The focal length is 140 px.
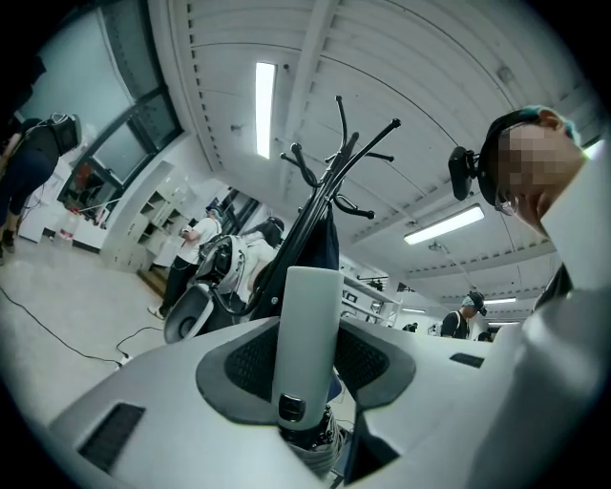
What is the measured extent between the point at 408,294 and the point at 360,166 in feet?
13.301

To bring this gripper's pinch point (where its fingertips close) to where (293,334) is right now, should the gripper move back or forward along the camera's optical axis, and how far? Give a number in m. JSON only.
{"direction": "back", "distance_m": 0.032}

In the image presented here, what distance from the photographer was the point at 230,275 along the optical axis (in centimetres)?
89.6

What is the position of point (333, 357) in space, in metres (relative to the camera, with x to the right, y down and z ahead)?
(0.019, 0.073, 0.080)

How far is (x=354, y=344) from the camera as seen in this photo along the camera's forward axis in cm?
6.9

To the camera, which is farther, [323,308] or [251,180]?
[251,180]

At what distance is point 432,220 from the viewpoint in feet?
5.640

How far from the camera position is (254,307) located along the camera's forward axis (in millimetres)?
255

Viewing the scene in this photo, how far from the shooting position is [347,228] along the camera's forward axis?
3.153m

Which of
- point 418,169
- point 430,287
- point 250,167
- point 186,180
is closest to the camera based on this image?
point 418,169

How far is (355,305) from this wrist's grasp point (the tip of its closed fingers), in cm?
286.4

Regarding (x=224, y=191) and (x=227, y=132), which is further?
(x=224, y=191)

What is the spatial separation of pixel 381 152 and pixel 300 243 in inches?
71.47

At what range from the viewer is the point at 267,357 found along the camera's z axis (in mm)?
75

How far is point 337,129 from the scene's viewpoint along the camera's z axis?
140.6 centimetres

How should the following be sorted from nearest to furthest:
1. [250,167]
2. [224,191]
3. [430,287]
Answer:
[250,167]
[430,287]
[224,191]

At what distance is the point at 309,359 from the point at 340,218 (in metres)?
3.041

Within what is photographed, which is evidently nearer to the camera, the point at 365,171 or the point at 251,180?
the point at 365,171

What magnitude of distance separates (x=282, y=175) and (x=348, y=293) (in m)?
2.502

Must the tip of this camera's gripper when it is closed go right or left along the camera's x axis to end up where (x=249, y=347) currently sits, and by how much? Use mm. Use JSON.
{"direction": "left", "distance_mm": 36}

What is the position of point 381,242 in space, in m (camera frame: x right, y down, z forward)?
(1.656, -0.083, 2.914)

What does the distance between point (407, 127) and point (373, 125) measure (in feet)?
1.142

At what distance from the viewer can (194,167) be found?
95.45 inches

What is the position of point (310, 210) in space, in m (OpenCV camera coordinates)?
(0.013, -0.079, 0.317)

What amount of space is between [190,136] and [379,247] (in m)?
4.580

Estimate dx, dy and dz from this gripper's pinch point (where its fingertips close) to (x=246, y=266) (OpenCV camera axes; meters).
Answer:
(-0.424, 0.097, 0.876)

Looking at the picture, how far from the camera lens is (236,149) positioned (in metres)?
2.374
